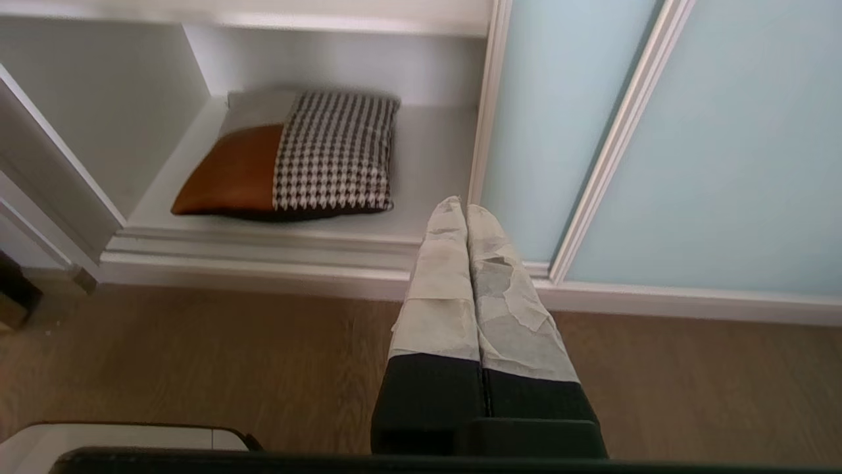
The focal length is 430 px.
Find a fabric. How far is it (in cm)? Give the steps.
Pixel: (334, 150)
Edge pixels: (277, 150), (390, 159)
Apparent size = √((390 − 277)² + (159 − 150)²) = 113 px
True size ≈ 23.7 cm
Distance = focal length × true size ÷ apparent size = 430 × 23.7 ÷ 113 = 90.2 cm
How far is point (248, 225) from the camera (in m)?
0.93
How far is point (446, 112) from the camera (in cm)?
117.8
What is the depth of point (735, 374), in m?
0.84
